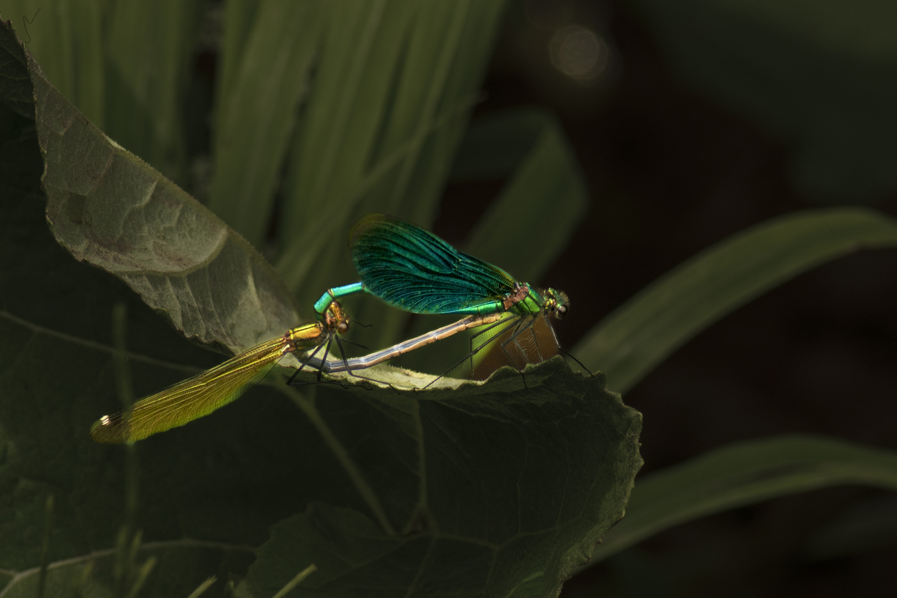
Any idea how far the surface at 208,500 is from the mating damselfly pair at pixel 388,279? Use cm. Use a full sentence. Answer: The distance of the surface at 208,500 from the mating damselfly pair at pixel 388,279 is about 4.9 cm.
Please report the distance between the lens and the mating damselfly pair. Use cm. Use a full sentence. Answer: The range from the camera to the mating damselfly pair is 15.5 cm.
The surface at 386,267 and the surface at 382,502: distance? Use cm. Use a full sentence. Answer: The surface at 386,267 and the surface at 382,502 sit about 4.2 cm from each other.
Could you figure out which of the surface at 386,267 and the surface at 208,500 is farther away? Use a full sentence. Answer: For the surface at 386,267 versus the surface at 208,500, the deeper object is the surface at 386,267.
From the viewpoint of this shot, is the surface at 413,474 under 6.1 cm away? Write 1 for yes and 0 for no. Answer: 0
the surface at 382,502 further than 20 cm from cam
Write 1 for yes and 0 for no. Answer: 0
